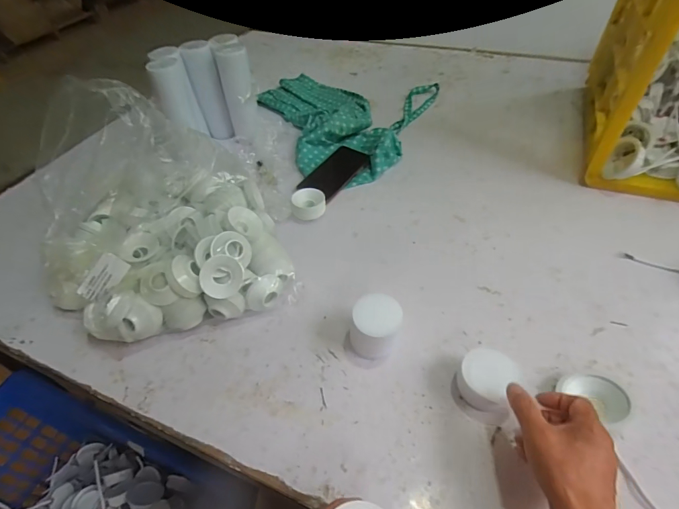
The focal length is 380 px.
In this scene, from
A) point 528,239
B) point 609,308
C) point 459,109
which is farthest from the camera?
point 459,109

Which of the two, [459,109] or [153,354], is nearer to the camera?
[153,354]

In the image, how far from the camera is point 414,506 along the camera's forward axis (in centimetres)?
38.7

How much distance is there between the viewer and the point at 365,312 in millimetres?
462

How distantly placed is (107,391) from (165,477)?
19.35 inches

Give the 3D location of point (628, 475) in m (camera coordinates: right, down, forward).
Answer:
(0.294, 0.225, 0.402)

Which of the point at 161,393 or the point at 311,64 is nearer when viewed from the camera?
the point at 161,393

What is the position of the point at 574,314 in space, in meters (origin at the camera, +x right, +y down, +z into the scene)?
(0.318, 0.082, 0.532)

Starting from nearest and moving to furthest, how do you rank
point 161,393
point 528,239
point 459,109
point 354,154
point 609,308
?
point 161,393, point 609,308, point 528,239, point 354,154, point 459,109

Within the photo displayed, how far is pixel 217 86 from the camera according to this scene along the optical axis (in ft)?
2.66

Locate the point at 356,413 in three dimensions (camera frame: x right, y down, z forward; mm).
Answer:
(19, 189, 453)

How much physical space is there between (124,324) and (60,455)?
0.83 m

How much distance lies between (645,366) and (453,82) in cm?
79.6

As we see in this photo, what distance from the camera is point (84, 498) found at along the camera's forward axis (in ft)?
2.65

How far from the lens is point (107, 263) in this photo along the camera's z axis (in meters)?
0.51

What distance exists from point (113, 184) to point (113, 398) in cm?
34.1

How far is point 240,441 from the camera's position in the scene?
0.43m

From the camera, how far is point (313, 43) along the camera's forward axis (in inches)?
48.60

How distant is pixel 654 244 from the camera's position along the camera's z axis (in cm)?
60.7

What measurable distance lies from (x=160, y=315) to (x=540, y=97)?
37.13 inches

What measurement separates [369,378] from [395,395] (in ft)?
0.13

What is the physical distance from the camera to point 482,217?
2.185 feet

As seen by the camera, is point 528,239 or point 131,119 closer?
point 131,119
